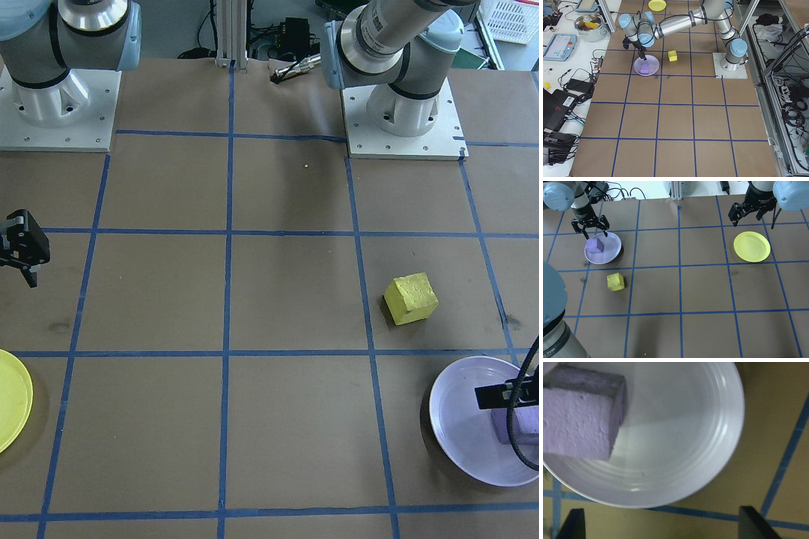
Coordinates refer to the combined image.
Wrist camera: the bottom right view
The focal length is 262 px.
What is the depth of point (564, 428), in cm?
19.9
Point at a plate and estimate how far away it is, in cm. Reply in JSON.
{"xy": [683, 407], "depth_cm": 25.4}
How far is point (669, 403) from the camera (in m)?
0.253
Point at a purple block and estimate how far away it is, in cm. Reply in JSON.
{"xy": [575, 417], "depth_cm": 19.5}
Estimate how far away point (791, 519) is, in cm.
30.5
